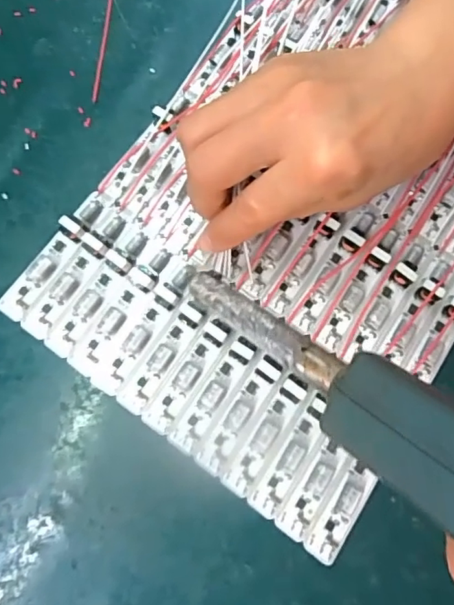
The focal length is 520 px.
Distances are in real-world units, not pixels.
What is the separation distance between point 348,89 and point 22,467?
0.714 feet

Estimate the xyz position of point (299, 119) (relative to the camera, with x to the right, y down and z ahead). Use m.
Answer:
(0.027, -0.069, 0.183)

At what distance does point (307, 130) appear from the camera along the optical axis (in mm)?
183

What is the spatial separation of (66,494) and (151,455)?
0.130ft

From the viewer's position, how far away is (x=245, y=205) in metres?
0.215

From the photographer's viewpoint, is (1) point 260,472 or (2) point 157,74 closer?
(1) point 260,472

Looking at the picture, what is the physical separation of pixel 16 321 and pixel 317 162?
0.168 m

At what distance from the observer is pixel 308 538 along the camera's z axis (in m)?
0.248

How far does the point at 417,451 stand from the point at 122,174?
7.88 inches

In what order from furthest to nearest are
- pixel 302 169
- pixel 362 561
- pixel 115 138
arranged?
pixel 115 138 → pixel 362 561 → pixel 302 169

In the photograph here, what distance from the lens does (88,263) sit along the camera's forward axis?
0.881 feet

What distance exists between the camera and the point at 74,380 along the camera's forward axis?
26.2 cm

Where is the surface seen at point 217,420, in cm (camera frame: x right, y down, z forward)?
(-0.3, 5.1, 25.6)

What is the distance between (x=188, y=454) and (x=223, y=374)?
0.122ft

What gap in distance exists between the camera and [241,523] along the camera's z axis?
0.252 m

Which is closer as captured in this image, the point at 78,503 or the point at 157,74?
the point at 78,503

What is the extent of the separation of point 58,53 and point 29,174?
77 mm

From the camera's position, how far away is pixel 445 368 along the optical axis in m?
0.255

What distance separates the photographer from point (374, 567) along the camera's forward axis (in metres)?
0.246

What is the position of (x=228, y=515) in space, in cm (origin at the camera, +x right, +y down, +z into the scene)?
(0.2, 9.0, 25.3)

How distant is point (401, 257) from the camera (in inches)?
10.22

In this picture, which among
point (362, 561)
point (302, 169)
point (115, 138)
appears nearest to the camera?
point (302, 169)

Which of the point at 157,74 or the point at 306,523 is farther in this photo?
the point at 157,74
